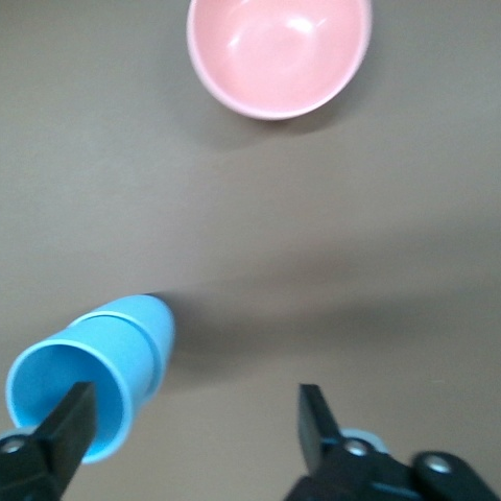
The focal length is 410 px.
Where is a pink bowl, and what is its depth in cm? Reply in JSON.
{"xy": [279, 51], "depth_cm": 34.6}
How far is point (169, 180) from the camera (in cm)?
37.6
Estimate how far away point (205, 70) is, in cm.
30.6
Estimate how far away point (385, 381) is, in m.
0.390
